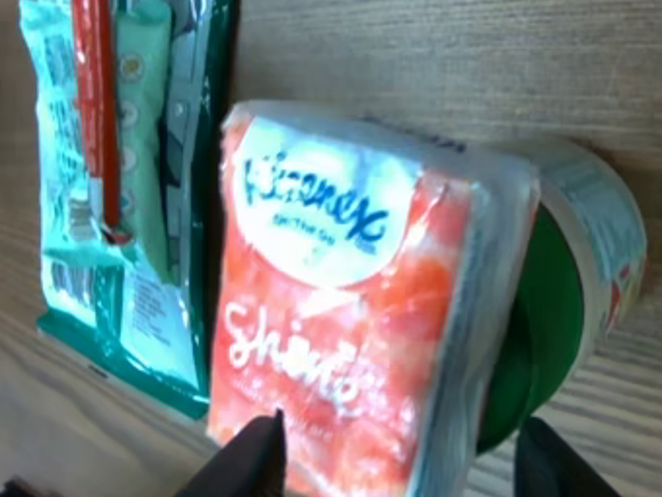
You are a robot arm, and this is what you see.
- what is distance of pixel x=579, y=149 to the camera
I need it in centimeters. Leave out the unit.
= 17
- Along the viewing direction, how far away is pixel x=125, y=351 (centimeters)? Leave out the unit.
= 36
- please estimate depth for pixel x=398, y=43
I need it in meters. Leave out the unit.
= 0.21
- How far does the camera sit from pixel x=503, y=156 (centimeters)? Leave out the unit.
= 10
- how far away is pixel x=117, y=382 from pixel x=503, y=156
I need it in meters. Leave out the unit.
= 0.35
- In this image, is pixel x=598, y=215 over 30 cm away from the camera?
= No.
